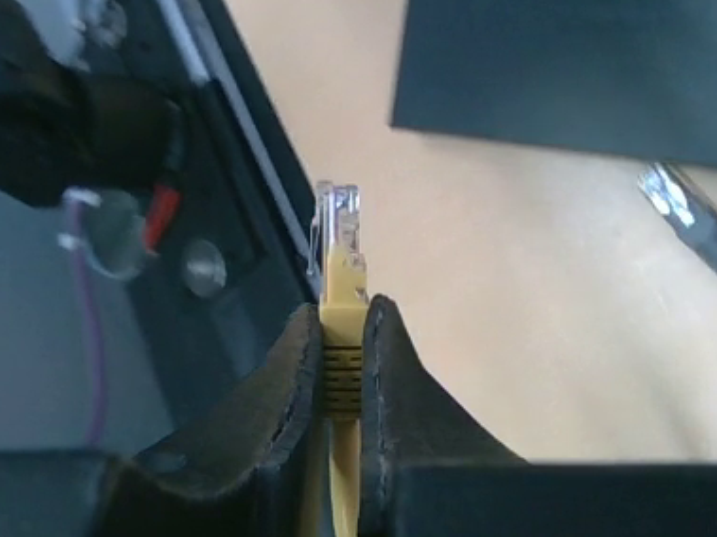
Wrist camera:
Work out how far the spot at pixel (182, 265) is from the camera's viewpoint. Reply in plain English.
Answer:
The depth of the spot at pixel (182, 265) is 436 mm.
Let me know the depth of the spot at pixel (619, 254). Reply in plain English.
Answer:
The distance from the camera to the spot at pixel (619, 254) is 270 mm.
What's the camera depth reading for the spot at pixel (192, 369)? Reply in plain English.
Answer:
The spot at pixel (192, 369) appears at a camera distance of 437 mm.
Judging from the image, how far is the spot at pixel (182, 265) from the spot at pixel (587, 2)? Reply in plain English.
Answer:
The distance separating the spot at pixel (182, 265) and the spot at pixel (587, 2) is roughly 274 mm.
